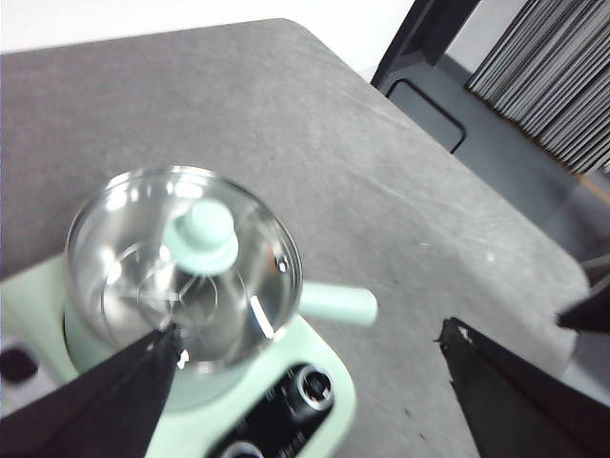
Suppose the picture is reflected across a vertical line. Would the lid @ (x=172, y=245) then sit to the left or right of the knob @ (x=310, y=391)? right
Counting pixel columns from the left edge, does the lid come after the middle column? no
Would the lid have a smaller row number than the knob in an image array where row 0 is the top? yes
